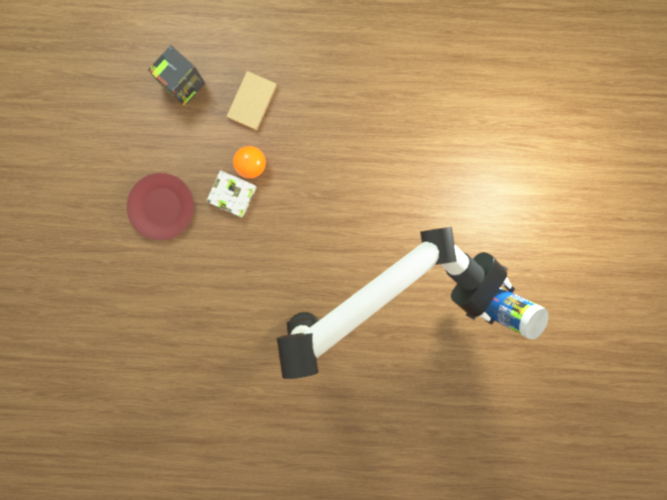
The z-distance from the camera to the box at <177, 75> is 4.4 ft.
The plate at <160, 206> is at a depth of 4.7 ft.
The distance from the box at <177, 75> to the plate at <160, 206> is 1.0 ft.
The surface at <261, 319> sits 4.7 ft from the camera.
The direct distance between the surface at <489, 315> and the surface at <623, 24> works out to 2.5 ft.
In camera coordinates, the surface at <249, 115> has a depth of 4.7 ft.
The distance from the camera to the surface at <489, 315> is 4.3 ft.
